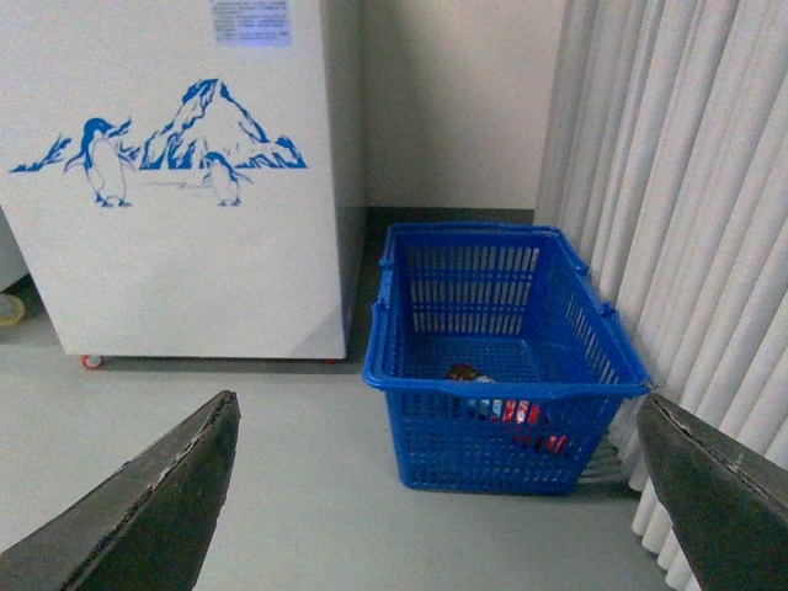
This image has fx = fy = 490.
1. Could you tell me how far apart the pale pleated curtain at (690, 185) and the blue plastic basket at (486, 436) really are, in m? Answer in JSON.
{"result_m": 0.392}
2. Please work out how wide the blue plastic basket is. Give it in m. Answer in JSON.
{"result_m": 0.337}
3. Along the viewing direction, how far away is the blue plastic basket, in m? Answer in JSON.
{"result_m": 0.666}
